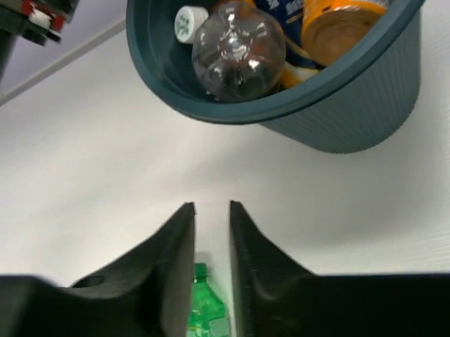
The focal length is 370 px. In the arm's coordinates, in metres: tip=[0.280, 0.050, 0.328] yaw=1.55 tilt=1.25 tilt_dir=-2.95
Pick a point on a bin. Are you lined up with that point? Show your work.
Bin: pixel (345, 109)
Where the gripper would land, going straight down: (375, 253)
Error right in the picture: about 0.027 m (as if seen from straight overhead; perspective puts the point's pixel left of the landing spot)
Error up in the picture: about 0.089 m
Picture right, in the arm's axes = (cos(yaw), sin(yaw)) = (cos(1.55), sin(1.55)) = (0.021, 1.000)
Picture up, in the arm's axes = (-sin(yaw), cos(yaw)) = (-1.000, 0.021)
Move = error right * picture right + error up * picture up = 0.027 * (0.021, 1.000) + 0.089 * (-1.000, 0.021) = (-0.088, 0.029) m
New position = tip + move = (0.280, 0.050) + (-0.088, 0.029) = (0.192, 0.079) m
Distance to move = sqrt((-0.088)^2 + 0.029^2) = 0.093 m
Lined up (within 0.02 m)? 0.093 >= 0.02, so no
